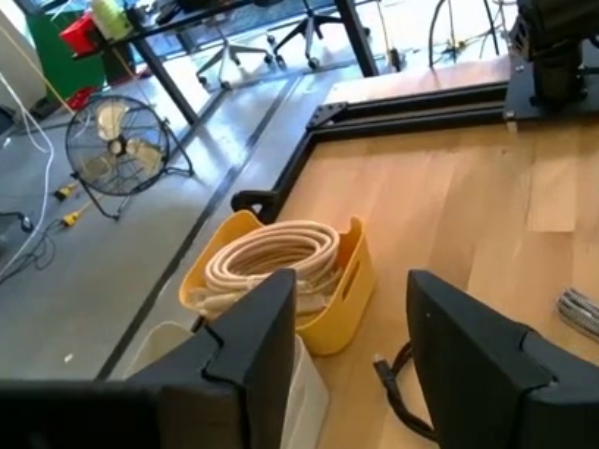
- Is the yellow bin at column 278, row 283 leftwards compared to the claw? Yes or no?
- Yes
